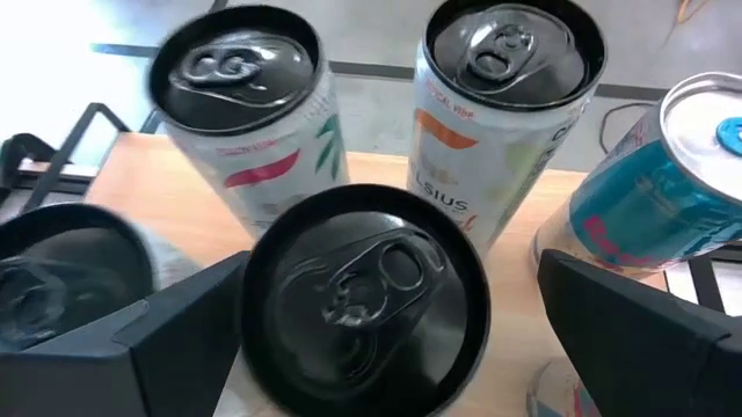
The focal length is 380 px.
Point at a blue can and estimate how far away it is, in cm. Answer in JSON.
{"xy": [662, 174], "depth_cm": 12.2}
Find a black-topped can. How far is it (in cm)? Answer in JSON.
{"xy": [365, 294], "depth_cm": 8.9}
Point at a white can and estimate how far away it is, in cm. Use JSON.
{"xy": [237, 104], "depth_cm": 10.8}
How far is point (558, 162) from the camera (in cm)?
139.5
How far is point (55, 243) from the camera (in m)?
0.092
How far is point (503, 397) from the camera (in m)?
0.205
